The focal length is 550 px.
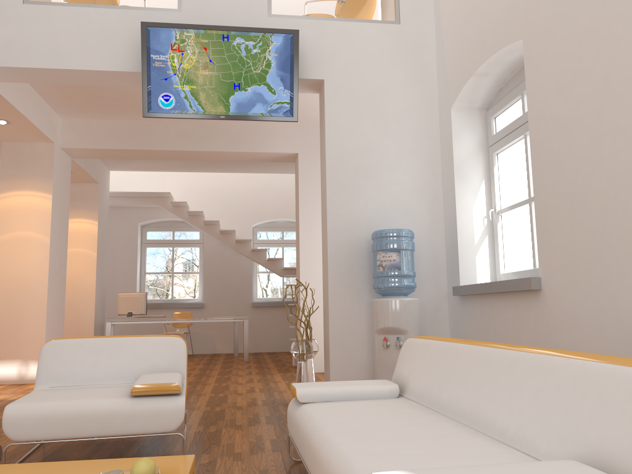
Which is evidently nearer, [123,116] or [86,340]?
[86,340]

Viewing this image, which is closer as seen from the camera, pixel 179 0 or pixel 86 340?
pixel 86 340

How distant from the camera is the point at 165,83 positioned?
4866mm

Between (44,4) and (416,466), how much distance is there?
5.19 m

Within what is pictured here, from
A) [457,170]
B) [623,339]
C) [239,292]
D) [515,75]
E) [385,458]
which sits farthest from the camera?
[239,292]

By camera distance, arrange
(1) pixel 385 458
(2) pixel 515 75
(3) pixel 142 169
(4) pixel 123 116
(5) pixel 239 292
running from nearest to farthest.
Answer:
(1) pixel 385 458 → (2) pixel 515 75 → (4) pixel 123 116 → (3) pixel 142 169 → (5) pixel 239 292

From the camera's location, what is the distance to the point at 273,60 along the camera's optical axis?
4.96 m

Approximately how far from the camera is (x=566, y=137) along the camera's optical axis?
322cm

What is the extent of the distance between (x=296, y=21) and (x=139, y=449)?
398cm

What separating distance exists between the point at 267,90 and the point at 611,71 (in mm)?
2960

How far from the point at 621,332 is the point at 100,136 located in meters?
6.58

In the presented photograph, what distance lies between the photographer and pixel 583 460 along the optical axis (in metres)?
1.41

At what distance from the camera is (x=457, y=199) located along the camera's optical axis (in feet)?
16.1

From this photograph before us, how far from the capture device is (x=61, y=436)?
2.84 metres

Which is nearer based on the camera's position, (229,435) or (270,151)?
(229,435)

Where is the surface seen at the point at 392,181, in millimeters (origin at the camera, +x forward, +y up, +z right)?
(5161, 521, 725)

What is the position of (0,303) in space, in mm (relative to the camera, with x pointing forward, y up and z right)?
(6656, -814, -3832)

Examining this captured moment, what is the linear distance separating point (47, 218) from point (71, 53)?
267cm

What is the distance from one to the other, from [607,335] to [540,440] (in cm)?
152

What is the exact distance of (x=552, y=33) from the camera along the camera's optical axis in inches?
133

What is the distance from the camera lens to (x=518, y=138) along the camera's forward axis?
4450mm

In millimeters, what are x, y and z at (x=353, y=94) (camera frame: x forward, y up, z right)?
(5231, 1365, 363)

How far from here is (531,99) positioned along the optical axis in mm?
3619
